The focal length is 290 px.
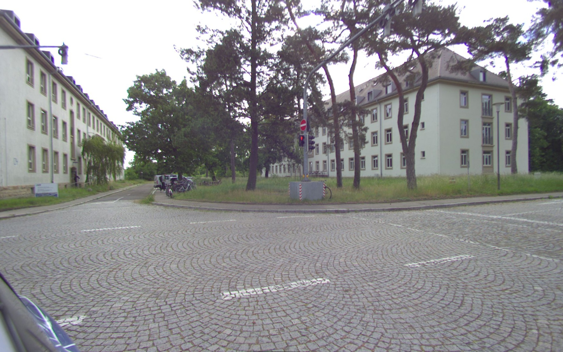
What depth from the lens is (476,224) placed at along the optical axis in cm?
844

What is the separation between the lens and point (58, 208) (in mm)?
17068

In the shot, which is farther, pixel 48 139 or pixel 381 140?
pixel 381 140

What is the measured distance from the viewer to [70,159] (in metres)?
34.2

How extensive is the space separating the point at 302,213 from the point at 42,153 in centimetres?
2629

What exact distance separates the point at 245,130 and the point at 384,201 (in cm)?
885

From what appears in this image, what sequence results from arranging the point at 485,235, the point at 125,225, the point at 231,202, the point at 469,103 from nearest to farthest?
the point at 485,235 → the point at 125,225 → the point at 231,202 → the point at 469,103

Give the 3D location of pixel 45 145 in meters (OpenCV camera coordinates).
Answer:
(-21.42, -2.62, 27.07)

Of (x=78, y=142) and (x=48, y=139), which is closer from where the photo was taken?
(x=48, y=139)

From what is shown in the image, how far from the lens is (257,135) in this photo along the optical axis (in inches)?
881

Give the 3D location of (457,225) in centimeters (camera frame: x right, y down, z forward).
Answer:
(515, 140, 836)

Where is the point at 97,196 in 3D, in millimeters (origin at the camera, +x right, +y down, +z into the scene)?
(-17098, 2005, 27847)

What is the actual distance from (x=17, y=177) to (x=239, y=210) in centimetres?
1948

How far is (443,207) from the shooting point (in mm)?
13292

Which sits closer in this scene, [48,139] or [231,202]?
[231,202]

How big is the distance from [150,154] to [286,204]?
2119 cm

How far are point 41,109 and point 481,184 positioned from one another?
35.2m

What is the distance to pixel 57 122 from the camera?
3033cm

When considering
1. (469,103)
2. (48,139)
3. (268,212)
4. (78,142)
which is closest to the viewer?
(268,212)

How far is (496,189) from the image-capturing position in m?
18.0

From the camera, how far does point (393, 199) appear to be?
15.1m

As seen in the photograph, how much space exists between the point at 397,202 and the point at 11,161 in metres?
25.9

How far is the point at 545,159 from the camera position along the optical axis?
7045 cm
